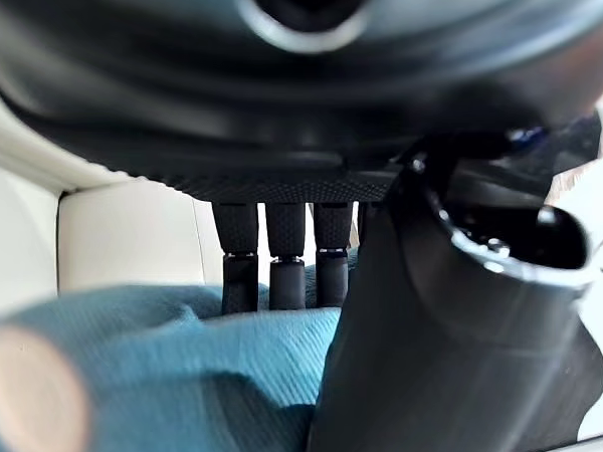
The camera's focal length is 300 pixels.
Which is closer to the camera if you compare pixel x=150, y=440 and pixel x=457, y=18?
Pixel x=457, y=18
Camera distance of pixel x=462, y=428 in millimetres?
Around 63 mm
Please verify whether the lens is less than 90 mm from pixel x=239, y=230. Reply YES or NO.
NO
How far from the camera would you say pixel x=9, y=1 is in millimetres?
Around 42 mm
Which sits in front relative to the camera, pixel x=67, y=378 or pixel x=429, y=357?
Pixel x=429, y=357
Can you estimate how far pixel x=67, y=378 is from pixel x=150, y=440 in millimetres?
Around 35 mm
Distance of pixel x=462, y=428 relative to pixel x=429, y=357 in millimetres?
Around 20 mm
